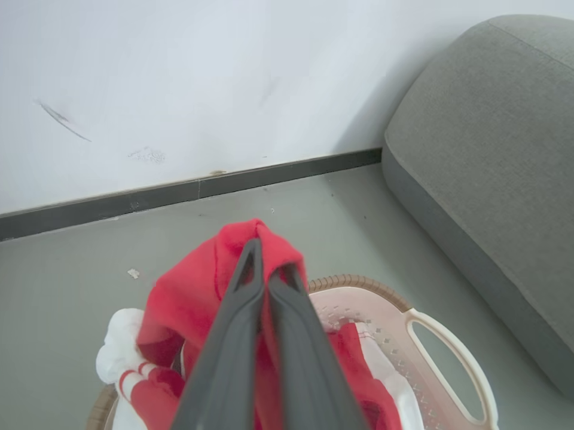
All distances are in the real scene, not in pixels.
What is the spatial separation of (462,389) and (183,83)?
1.778 ft

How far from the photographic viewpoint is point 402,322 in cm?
28.7

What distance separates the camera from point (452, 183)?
44.6cm

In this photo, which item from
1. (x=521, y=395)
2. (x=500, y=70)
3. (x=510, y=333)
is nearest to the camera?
(x=500, y=70)

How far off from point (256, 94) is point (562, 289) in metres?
0.451

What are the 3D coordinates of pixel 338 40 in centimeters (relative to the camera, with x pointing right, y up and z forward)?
(6.9, 23.7, 39.4)

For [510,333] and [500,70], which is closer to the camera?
[500,70]

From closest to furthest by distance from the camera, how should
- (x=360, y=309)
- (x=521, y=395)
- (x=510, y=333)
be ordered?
(x=360, y=309) < (x=521, y=395) < (x=510, y=333)

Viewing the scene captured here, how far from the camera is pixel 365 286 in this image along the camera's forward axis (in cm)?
29.1

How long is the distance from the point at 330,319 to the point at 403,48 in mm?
418

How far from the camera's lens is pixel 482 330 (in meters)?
0.478

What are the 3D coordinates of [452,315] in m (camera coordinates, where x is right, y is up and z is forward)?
(0.263, -0.161, 0.484)

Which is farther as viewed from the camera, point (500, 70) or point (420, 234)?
point (420, 234)

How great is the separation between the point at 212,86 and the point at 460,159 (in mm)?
356

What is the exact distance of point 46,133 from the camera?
0.313 meters

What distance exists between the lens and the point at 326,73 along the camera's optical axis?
0.431m

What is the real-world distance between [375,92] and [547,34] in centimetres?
22.8

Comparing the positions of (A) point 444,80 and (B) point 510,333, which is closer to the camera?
(A) point 444,80

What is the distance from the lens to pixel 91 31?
262 mm

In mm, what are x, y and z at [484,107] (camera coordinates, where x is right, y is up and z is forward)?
(255, 140, 384)

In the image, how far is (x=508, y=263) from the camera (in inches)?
15.96

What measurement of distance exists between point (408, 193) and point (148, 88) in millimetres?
448

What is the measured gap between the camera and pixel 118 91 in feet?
1.039
